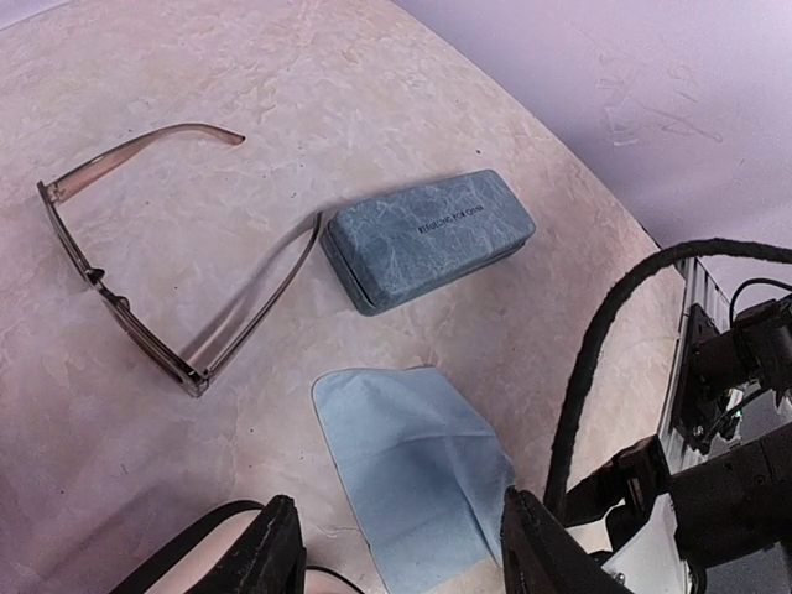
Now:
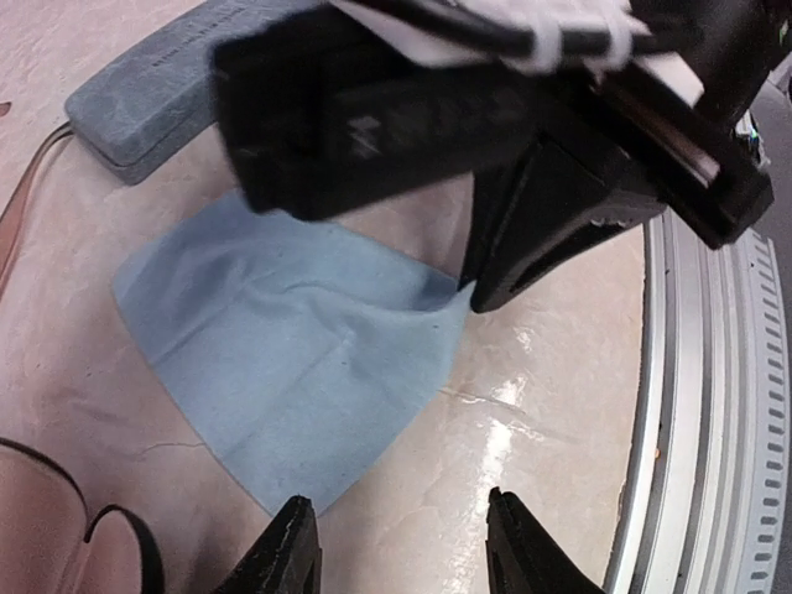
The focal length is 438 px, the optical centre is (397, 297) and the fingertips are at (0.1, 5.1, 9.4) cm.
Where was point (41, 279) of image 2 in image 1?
[267, 355]
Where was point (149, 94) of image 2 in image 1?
[417, 262]
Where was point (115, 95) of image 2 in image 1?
[388, 243]
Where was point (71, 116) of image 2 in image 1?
[346, 237]
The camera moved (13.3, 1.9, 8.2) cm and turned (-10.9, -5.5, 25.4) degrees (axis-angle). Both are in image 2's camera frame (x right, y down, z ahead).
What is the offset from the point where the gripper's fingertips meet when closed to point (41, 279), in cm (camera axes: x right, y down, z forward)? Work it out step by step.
Same point in image 1: (267, 355)
Lens distortion: too large to triangulate
Estimated depth: about 16.3 cm
Right of the camera: about -17.3 cm
Down from the camera: about -0.9 cm
Offset = (right, down, depth) - fingertips = (-17.3, -0.9, 16.3) - (0.1, 5.1, 9.4) = (-17.4, -6.0, 6.9) cm
If I closed now, would that point be between the fingertips? no
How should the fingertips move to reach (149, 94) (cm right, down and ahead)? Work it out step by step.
Same point in image 1: (417, 262)
Lens distortion: too large to triangulate
Estimated depth: about 17.0 cm
Right of the camera: about -11.8 cm
Down from the camera: about -9.7 cm
Offset = (right, down, depth) - fingertips = (-11.8, -9.7, 17.0) - (0.1, 5.1, 9.4) = (-11.9, -14.8, 7.6) cm
If I closed now, would that point be between the fingertips? no
